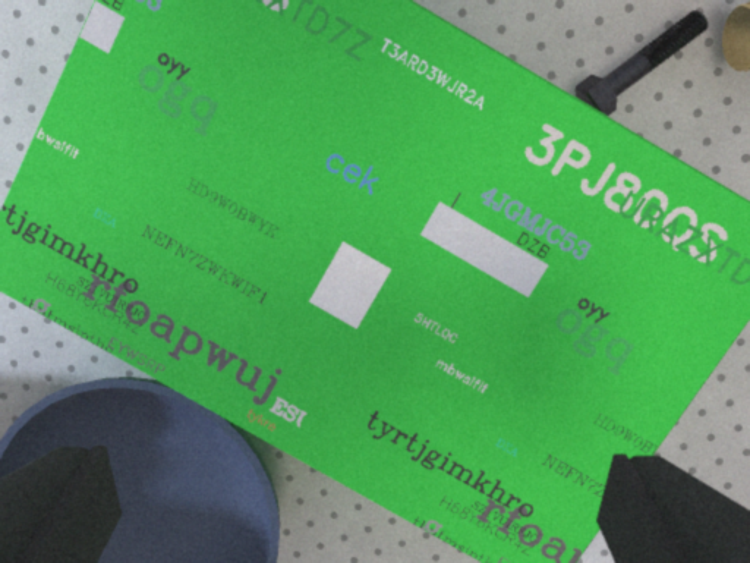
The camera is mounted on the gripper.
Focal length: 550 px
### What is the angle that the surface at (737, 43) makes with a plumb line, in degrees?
0

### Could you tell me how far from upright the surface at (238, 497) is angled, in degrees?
67

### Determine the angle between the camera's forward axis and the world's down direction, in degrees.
9

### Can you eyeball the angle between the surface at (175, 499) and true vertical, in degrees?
90

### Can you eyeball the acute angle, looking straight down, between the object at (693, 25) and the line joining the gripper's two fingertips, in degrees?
38

